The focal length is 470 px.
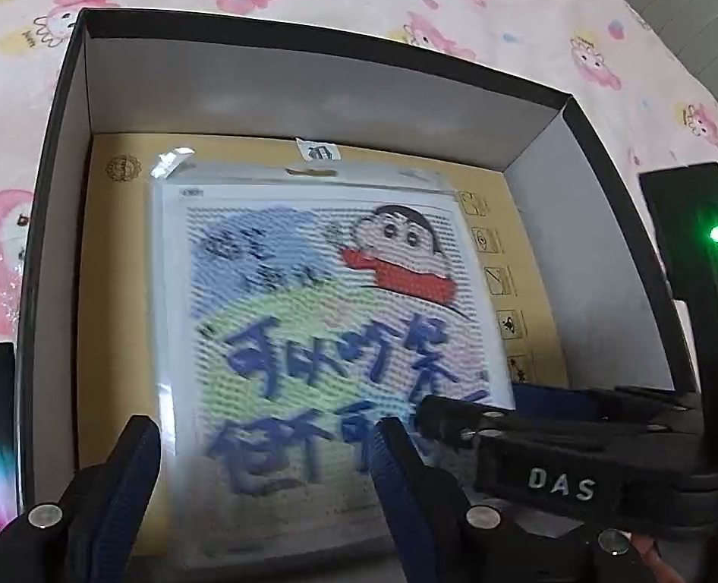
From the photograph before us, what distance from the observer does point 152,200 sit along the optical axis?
0.656ft

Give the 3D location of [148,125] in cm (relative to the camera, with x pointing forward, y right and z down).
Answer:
(21.8, -10.8, -9.0)

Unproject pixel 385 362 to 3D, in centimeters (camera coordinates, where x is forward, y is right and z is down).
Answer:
(21.1, 1.3, 3.2)

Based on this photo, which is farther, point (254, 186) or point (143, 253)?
point (254, 186)

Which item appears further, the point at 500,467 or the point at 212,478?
the point at 212,478

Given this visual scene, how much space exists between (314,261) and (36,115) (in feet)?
0.617

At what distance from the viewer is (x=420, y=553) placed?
0.246 ft

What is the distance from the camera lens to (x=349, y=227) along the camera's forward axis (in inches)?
9.06

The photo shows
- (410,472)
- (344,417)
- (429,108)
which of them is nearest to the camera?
(410,472)

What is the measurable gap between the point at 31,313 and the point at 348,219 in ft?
0.524

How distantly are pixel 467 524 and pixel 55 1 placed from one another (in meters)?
0.408

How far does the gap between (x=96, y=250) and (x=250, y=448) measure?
0.368 ft

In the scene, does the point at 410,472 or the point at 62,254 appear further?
the point at 62,254

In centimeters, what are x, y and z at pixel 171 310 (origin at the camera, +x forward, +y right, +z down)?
(18.1, -7.6, 0.8)

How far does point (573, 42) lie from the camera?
462 mm

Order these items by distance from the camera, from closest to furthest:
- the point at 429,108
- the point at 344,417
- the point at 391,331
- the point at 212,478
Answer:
the point at 212,478
the point at 344,417
the point at 391,331
the point at 429,108

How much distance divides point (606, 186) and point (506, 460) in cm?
20.6

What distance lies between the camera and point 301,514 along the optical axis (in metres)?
0.170

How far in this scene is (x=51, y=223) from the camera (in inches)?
4.80

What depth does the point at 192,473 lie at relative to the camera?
0.524 feet

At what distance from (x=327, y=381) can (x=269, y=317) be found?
0.037 metres

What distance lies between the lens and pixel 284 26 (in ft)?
0.618

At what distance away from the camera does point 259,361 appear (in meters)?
0.187
